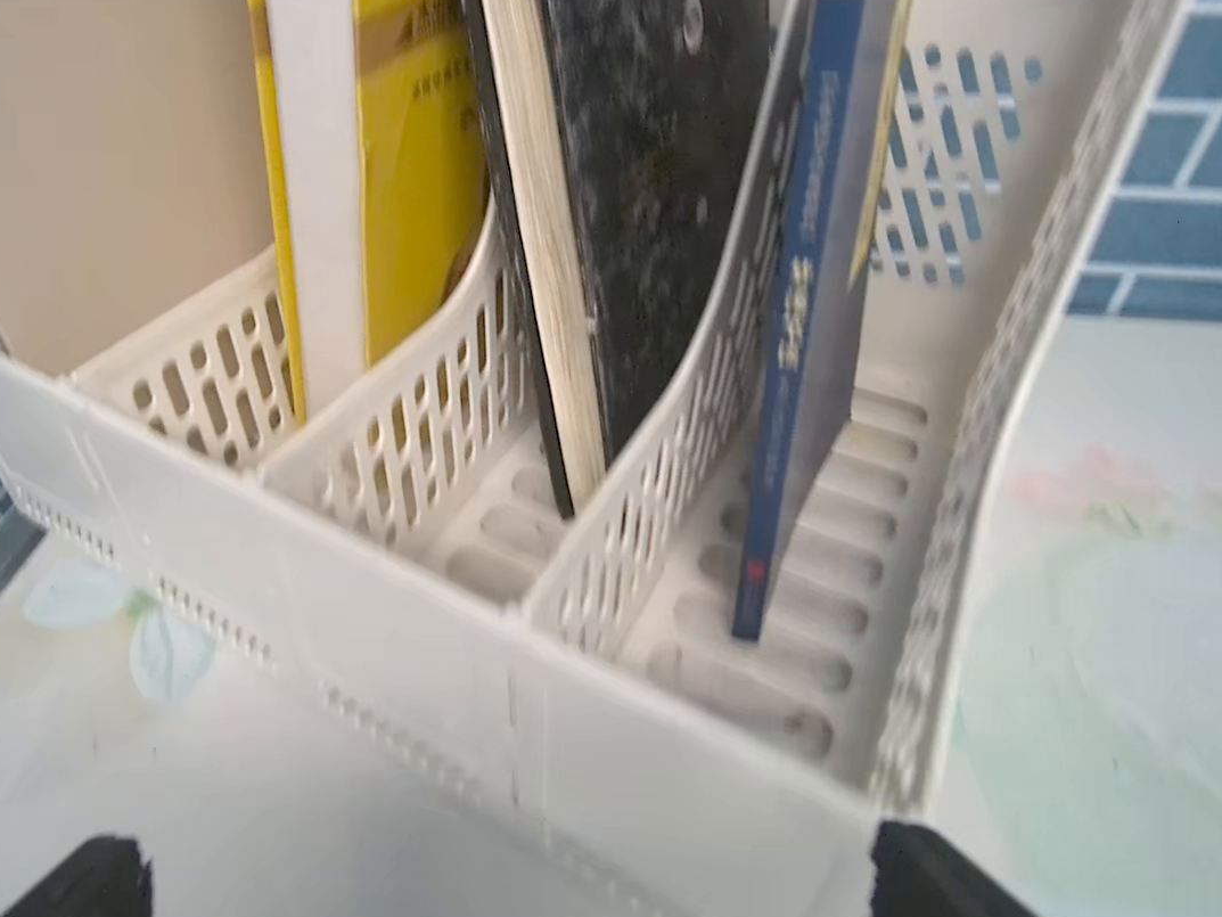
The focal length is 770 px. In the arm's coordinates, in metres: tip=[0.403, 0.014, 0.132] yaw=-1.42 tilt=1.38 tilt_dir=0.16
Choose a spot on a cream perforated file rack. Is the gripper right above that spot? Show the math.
Cream perforated file rack: at (385, 603)
Where the gripper would land: below the picture
Error right in the picture: about -0.030 m
Error up in the picture: about 0.072 m
Picture right, in the arm's axes = (cos(yaw), sin(yaw)) = (cos(-1.42), sin(-1.42)) = (0.150, -0.989)
Picture up, in the arm's axes = (-sin(yaw), cos(yaw)) = (0.989, 0.150)
Move = error right * picture right + error up * picture up = -0.030 * (0.150, -0.989) + 0.072 * (0.989, 0.150) = (0.067, 0.040) m
New position = tip + move = (0.403, 0.014) + (0.067, 0.040) = (0.470, 0.054) m
Length of the move = sqrt(0.067^2 + 0.040^2) = 0.078 m
Lined up (within 0.02 m)? 0.078 >= 0.02, so no
